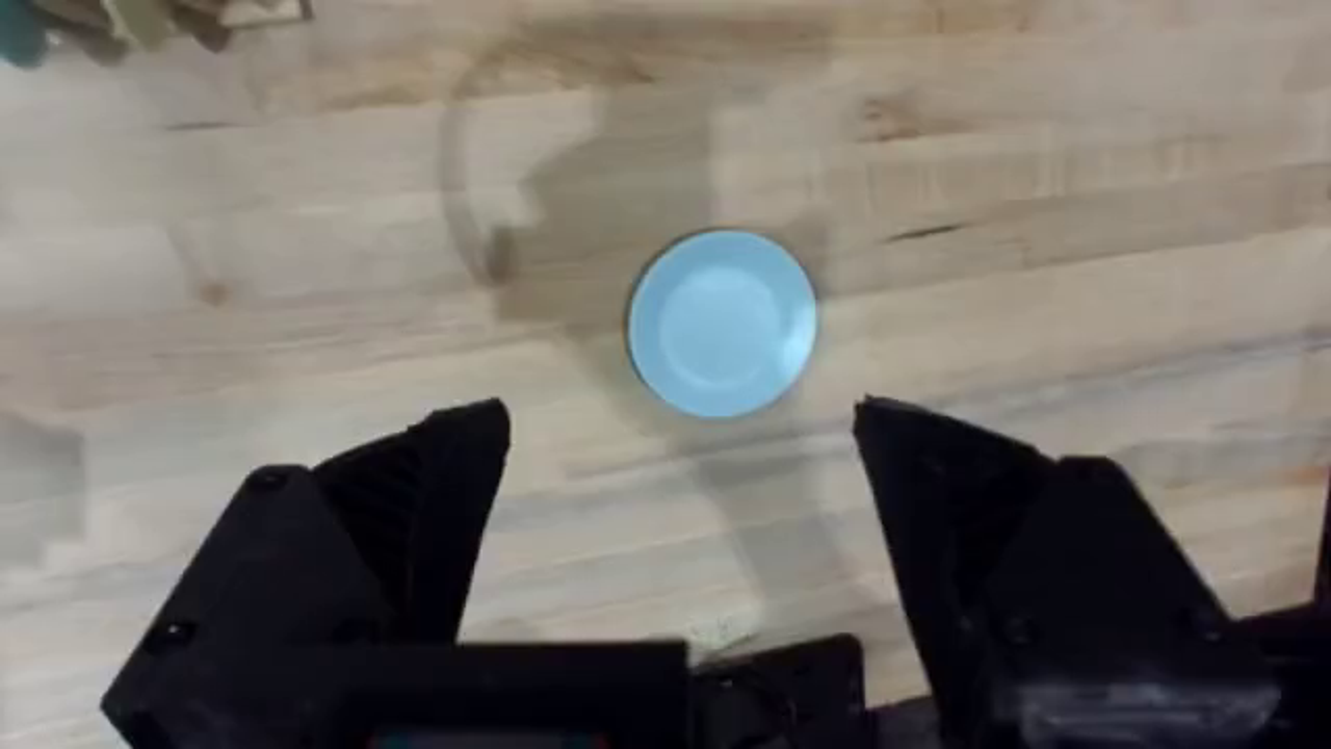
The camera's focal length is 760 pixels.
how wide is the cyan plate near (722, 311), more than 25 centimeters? Nope
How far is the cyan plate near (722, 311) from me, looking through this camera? 45.2 centimeters
